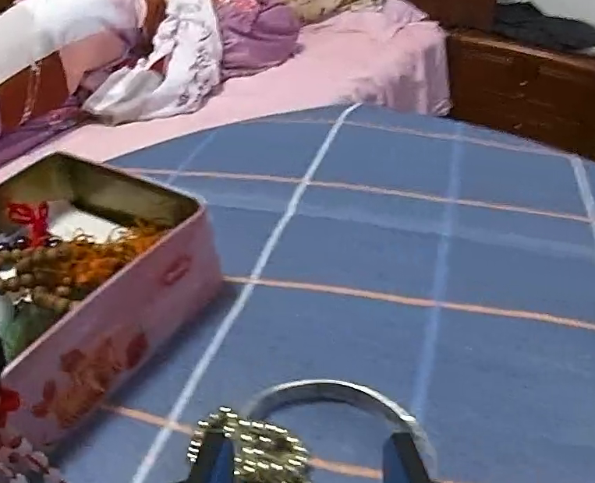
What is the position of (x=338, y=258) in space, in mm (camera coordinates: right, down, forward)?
(21, 9, 248)

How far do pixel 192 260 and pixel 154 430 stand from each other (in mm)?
78

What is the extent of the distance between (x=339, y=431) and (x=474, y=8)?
5.385 ft

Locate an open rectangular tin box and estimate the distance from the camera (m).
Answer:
[129,330], 0.190 m

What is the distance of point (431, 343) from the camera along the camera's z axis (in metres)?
0.20

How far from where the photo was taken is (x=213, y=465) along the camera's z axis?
9.7cm

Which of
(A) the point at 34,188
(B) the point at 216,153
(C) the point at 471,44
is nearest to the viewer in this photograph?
(A) the point at 34,188

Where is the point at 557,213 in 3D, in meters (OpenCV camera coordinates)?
(0.159, -0.023, 0.265)

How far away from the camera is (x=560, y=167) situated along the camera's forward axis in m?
0.31

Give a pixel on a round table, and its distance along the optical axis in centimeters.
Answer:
(550,275), 22.4 centimeters

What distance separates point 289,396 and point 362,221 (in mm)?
121

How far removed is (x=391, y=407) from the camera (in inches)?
6.68

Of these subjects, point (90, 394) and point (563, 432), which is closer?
point (563, 432)

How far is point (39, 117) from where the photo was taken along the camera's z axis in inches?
34.20

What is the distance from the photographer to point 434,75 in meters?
1.36

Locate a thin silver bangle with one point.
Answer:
(338,396)

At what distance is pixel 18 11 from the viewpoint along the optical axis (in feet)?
2.52

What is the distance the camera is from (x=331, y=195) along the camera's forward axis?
293 mm

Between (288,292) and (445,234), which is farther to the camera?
(445,234)
